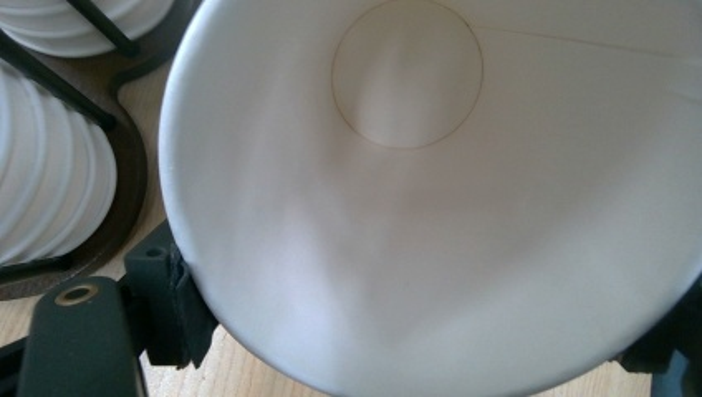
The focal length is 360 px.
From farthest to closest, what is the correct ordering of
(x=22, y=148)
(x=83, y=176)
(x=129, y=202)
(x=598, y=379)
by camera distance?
(x=598, y=379)
(x=129, y=202)
(x=83, y=176)
(x=22, y=148)

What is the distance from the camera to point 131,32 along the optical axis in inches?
6.48

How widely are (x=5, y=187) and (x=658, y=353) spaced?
0.163m

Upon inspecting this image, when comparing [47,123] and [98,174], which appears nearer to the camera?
[47,123]

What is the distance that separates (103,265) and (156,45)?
4.22 inches

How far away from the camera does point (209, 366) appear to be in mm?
165

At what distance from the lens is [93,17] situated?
0.142 metres

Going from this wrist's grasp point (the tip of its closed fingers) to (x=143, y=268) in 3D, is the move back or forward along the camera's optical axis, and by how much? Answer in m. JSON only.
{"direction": "back", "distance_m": 0.055}

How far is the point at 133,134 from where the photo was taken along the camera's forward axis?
6.58 inches

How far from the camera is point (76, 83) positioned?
0.539 feet

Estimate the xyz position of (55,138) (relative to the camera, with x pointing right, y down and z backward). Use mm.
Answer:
(-102, -21, -123)

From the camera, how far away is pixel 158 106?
179 mm

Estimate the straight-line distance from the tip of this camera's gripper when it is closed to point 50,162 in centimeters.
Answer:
11.3

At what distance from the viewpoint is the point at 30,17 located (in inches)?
5.49

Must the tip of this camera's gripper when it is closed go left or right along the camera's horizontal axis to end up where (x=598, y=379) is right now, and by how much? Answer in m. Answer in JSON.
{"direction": "right", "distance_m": 0.119}

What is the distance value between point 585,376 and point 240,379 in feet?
0.568

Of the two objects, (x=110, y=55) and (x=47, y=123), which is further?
(x=110, y=55)

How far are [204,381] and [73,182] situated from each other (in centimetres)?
10.2

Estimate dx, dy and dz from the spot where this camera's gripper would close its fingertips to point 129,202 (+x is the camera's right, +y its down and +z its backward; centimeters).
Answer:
(-11.0, -0.6, -4.8)

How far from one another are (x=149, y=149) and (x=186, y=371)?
4.19 inches

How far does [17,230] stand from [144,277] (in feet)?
0.313

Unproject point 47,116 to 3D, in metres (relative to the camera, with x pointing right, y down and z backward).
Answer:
(-0.103, -0.028, -0.121)

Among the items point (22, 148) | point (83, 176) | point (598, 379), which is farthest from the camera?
point (598, 379)

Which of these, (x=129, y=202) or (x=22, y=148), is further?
(x=129, y=202)

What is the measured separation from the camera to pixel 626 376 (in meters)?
0.187

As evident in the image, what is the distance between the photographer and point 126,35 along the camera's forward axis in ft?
0.540

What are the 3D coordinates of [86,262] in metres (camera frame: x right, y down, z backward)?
(-0.115, 0.028, -0.154)
